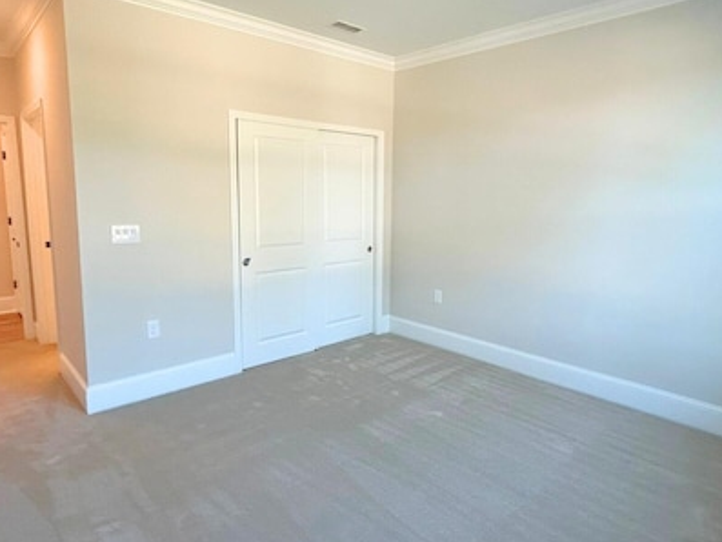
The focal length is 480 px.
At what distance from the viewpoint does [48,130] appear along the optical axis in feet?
11.8

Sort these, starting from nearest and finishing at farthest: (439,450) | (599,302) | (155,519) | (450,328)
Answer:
(155,519) < (439,450) < (599,302) < (450,328)

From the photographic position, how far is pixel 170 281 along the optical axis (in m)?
3.57

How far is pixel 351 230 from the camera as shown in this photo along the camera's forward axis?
4746 millimetres

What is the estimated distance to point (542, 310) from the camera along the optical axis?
380 cm

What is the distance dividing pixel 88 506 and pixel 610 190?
11.9 ft

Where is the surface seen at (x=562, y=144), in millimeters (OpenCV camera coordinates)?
(1527, -959, 3501)

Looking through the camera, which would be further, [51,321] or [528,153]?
[51,321]

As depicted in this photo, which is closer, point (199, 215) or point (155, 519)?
point (155, 519)

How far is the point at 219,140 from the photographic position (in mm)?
3653

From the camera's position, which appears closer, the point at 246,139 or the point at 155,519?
the point at 155,519

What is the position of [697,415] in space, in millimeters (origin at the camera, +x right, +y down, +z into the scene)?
(2184, 931, 3037)

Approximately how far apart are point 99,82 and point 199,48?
2.44ft

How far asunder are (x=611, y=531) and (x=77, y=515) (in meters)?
2.44

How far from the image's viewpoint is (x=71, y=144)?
3.08 m

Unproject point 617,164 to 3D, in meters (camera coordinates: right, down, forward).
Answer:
(1.80, -0.75, 3.24)

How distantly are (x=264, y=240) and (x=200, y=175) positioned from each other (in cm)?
76

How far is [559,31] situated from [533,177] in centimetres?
108

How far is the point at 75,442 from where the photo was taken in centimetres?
297

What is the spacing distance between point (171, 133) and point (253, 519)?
255 cm

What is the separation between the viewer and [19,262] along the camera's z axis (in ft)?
16.3

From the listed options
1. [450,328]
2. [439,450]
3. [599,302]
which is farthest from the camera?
[450,328]

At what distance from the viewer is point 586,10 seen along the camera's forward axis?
3186mm
